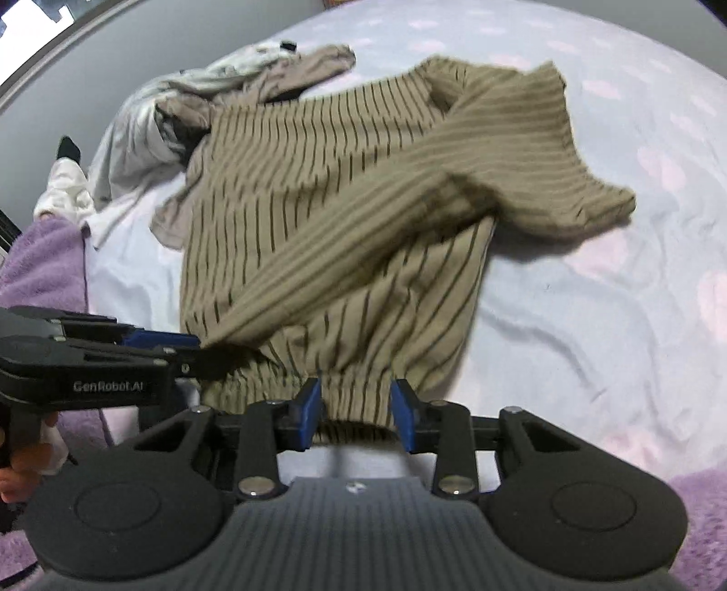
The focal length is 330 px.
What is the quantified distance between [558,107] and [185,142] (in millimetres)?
464

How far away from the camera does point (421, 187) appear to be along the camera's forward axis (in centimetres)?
20.0

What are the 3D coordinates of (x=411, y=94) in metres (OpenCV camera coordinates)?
(0.063, -0.251, 0.339)

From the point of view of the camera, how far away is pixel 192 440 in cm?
7.0

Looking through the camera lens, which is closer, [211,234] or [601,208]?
[601,208]

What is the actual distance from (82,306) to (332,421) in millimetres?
358

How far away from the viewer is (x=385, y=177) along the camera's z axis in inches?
8.76

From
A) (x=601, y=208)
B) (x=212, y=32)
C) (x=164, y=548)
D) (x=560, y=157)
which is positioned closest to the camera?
(x=164, y=548)

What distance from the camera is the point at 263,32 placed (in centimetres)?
124.7

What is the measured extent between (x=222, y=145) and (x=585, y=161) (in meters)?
0.400

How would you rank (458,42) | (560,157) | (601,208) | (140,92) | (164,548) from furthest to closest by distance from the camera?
(458,42) > (140,92) > (560,157) > (601,208) > (164,548)

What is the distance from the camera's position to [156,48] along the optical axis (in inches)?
36.79

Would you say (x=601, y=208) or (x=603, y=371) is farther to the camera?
(x=601, y=208)

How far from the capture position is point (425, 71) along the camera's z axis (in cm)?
33.3

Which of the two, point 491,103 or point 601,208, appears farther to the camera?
point 491,103

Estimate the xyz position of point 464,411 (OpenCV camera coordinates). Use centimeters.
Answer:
(3.1, 3.0, 9.2)

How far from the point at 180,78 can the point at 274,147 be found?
0.225 metres

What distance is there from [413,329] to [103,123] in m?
1.512

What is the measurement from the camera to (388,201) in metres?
0.206

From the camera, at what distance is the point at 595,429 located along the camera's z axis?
15.5cm

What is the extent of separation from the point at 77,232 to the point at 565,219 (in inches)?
24.76

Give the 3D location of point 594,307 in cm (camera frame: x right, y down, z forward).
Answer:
(15.9, -0.1, 18.9)

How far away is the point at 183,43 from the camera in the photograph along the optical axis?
3.314ft
